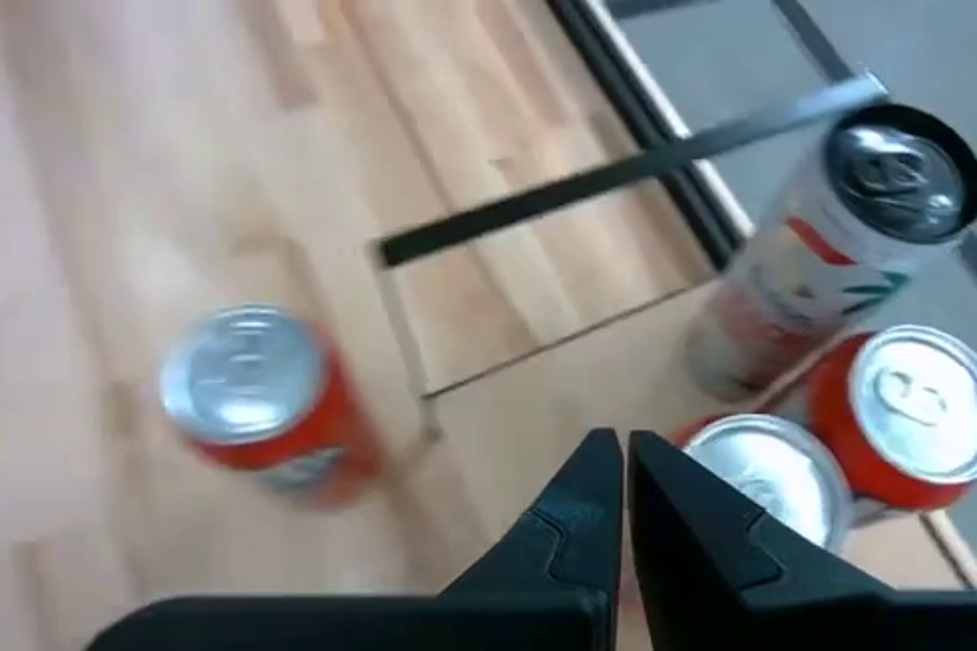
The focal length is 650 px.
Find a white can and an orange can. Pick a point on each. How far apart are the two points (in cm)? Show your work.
White can: at (878, 212), depth ~ 19.6 cm
Orange can: at (263, 411), depth ~ 22.9 cm
Difference in the image plane ~ 21.2 cm
Depth difference = 22.9 - 19.6 = 3.3 cm
Distance = sqrt(difference in the image plane**2 + depth difference**2) = sqrt(21.2**2 + 3.3**2) = 21.5 cm
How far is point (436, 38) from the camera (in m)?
0.463
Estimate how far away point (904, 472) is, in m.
0.200
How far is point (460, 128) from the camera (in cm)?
43.5
